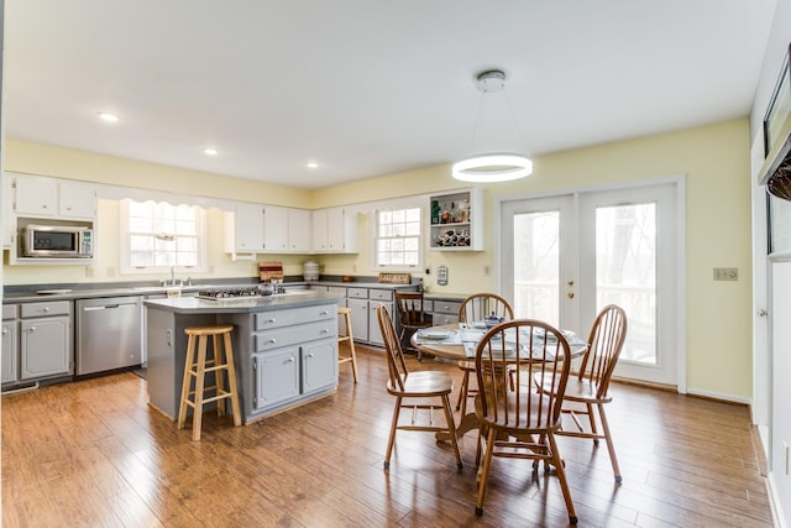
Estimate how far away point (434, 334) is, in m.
2.758
